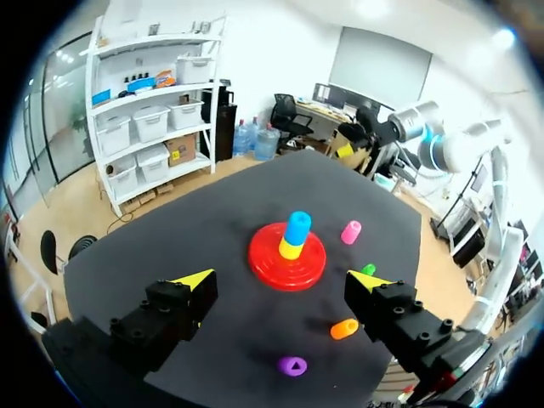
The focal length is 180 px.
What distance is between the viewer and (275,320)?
27.8 cm

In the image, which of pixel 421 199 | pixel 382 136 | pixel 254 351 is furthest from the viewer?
pixel 421 199

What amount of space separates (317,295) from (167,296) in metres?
0.33

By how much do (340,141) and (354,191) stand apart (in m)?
1.27

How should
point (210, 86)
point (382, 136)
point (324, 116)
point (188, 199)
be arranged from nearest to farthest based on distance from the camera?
1. point (382, 136)
2. point (188, 199)
3. point (210, 86)
4. point (324, 116)

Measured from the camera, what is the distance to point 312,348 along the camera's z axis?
0.799 feet

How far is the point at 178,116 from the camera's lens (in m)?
1.16

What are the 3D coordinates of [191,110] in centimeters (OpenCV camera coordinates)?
(-74.1, -81.6, 120.3)

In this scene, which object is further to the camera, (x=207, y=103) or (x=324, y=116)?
(x=324, y=116)

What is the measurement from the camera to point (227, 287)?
30.9 centimetres

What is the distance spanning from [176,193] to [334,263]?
5.114 ft

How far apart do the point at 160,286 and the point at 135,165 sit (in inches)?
61.16

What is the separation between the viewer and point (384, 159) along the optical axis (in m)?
2.36

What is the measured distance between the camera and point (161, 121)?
1033 millimetres

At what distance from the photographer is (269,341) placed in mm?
245

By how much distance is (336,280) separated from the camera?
36.6 cm

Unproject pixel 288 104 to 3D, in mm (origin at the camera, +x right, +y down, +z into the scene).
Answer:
(121, -1516, 2335)

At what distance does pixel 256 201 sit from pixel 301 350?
0.40 metres

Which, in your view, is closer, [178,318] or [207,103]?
[178,318]

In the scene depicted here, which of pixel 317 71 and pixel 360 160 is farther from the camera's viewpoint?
pixel 317 71

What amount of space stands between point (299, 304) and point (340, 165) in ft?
2.34

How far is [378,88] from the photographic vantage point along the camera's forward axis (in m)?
2.24

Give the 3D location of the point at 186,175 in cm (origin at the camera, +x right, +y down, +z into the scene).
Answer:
(-99.4, -34.1, 169.5)
